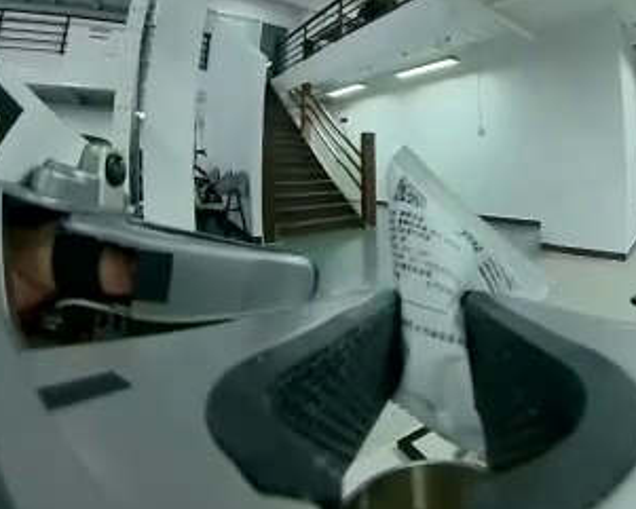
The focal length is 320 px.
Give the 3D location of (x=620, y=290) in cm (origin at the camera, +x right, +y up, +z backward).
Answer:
(246.1, -53.5, -203.1)

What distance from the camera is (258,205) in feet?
11.980

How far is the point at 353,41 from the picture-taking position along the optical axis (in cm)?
392.3

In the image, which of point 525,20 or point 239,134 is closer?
point 525,20

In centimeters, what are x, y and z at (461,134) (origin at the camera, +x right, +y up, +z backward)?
(197.9, 164.8, -397.8)

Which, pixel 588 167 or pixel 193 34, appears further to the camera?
pixel 588 167

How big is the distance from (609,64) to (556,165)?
1.352 metres

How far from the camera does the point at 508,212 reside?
366.1 cm

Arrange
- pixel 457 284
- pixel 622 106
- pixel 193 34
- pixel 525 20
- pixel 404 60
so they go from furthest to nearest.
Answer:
pixel 404 60
pixel 525 20
pixel 622 106
pixel 193 34
pixel 457 284

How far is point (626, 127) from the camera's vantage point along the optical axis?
2.088 m

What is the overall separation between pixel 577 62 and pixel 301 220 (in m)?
3.867

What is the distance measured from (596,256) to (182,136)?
12.903ft

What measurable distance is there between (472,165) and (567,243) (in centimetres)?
170.1

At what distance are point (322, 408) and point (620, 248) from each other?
3.953 meters

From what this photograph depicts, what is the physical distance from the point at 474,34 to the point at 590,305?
3488 millimetres

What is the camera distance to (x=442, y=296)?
0.318 ft

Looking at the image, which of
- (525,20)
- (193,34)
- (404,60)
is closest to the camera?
(193,34)

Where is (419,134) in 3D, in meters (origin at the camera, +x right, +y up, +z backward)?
(1.551, 1.881, -4.682)

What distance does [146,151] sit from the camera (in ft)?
4.362

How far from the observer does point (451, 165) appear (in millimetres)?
4303

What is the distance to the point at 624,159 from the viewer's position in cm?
217.3

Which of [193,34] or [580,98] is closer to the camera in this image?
[193,34]

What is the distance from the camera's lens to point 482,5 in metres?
1.965
